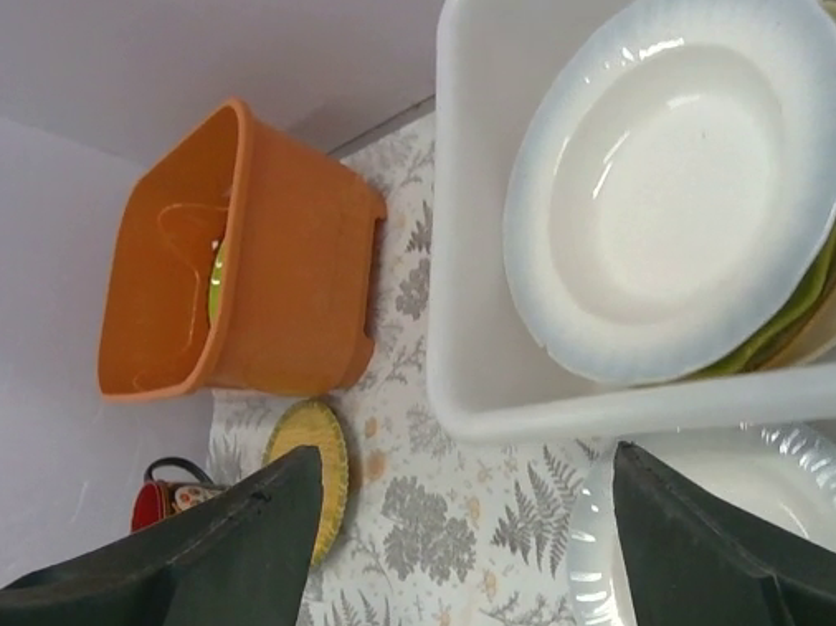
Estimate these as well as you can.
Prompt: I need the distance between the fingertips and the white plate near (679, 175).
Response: ~26 cm.

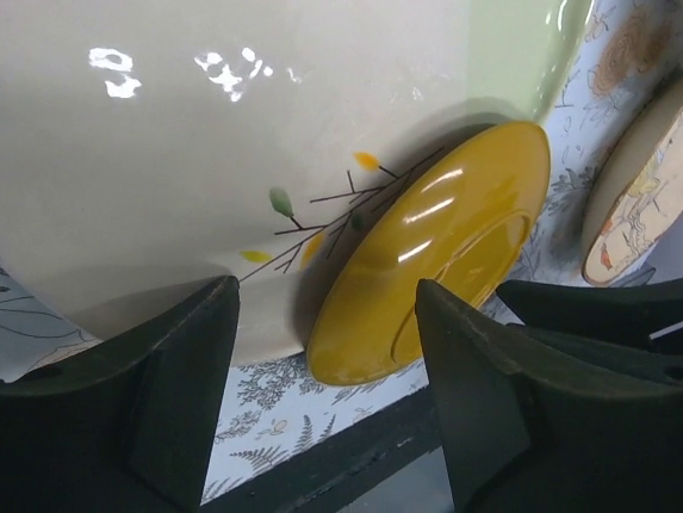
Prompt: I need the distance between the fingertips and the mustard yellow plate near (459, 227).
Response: ~6 cm.

